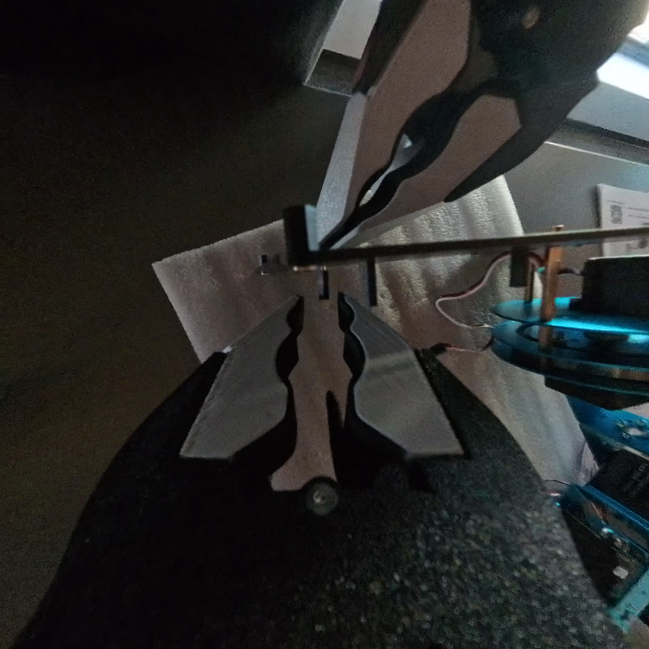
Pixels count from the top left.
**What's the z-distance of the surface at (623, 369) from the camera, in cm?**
13 centimeters

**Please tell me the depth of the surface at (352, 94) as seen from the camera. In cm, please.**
11 centimeters

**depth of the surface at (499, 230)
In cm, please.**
23 centimeters

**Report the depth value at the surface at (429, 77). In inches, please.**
4 inches

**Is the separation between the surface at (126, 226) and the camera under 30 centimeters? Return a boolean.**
true

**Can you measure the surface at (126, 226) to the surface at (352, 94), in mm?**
133 millimeters

